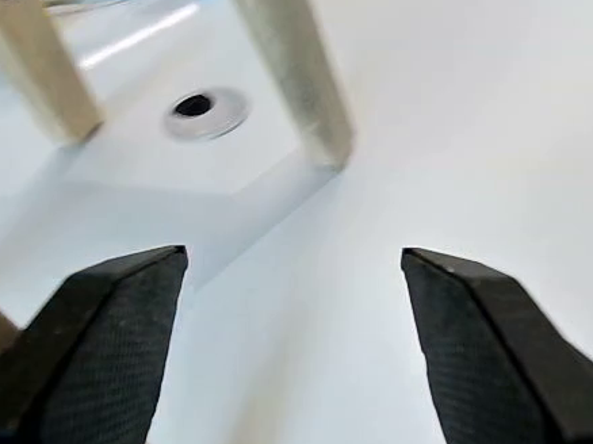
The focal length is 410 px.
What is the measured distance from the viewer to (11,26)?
219 millimetres

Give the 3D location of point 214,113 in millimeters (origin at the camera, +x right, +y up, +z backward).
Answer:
(-54, 71, -268)

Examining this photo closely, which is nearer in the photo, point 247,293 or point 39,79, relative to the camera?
point 247,293

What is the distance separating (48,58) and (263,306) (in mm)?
198

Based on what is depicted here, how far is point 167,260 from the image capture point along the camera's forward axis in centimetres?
9.1

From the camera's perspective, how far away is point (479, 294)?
6.8 centimetres

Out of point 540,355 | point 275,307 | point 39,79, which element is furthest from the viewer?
point 39,79

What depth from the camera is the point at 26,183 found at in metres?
0.25

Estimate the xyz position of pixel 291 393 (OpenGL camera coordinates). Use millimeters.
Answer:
(-2, -62, -146)

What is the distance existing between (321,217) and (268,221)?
2.6 centimetres

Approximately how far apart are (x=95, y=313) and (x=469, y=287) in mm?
61

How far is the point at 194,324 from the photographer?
17.1 cm

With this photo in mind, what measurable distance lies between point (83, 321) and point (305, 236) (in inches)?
5.35

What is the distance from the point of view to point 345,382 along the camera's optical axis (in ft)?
0.48

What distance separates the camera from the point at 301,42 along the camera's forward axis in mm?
171

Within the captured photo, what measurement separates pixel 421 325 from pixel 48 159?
0.881 feet

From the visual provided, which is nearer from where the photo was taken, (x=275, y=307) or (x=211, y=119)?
(x=275, y=307)

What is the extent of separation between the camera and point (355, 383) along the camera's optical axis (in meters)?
0.14

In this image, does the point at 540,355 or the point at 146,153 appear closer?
the point at 540,355

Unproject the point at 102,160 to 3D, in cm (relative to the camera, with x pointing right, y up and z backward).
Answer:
(-12.3, 3.9, -25.8)

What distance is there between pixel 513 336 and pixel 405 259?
1.61 inches

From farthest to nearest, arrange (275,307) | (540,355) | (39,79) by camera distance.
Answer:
1. (39,79)
2. (275,307)
3. (540,355)

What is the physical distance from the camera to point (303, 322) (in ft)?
0.54
